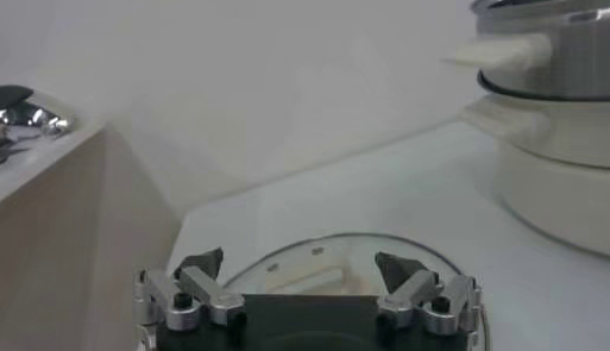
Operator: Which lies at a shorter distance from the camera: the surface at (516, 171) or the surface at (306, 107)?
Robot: the surface at (516, 171)
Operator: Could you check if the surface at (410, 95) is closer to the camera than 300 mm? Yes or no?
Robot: no
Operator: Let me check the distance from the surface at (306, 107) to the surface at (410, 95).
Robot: 181 mm
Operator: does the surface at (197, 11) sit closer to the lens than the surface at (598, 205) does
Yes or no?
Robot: no
